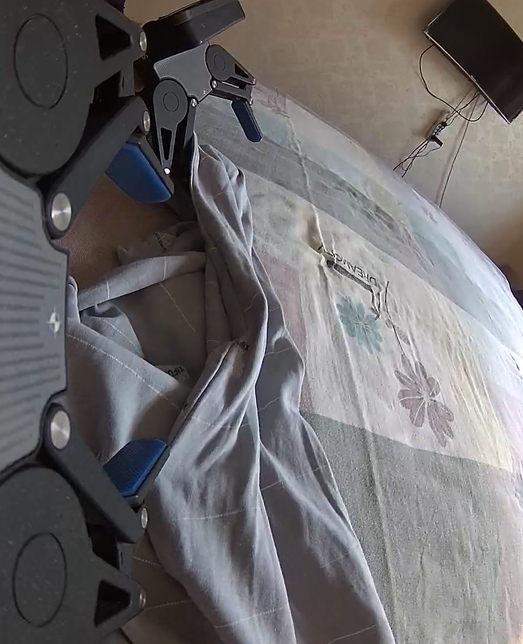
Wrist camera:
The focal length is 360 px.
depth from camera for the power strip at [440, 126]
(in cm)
roughly 164.0 centimeters

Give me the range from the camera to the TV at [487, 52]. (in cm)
roughly 121.7 centimeters

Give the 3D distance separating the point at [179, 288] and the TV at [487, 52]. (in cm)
roughly 203.8 centimeters

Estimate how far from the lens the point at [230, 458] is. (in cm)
roughly 16.4 centimeters

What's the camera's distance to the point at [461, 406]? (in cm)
roughly 41.1 centimeters

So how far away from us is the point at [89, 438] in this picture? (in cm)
roughly 13.9 centimeters

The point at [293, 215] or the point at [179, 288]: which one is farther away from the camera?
the point at [293, 215]

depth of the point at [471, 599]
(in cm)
roughly 21.5 centimeters

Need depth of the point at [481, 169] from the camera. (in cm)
roughly 181.9 centimeters

